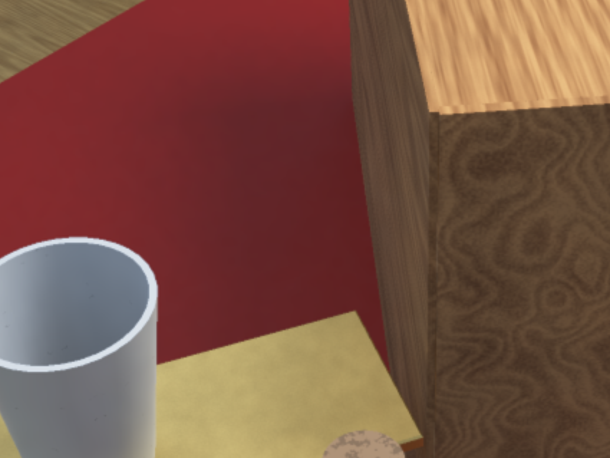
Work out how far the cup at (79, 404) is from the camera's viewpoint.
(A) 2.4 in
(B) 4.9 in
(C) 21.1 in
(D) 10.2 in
C
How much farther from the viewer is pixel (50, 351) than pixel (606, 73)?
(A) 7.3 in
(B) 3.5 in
B
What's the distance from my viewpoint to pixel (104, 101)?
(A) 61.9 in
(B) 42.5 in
B
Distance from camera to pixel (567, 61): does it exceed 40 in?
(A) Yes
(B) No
B
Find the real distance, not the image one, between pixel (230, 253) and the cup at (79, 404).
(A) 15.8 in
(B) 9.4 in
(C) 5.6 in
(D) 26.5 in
A
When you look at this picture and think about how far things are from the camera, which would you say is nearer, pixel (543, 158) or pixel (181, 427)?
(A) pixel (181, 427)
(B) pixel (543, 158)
B
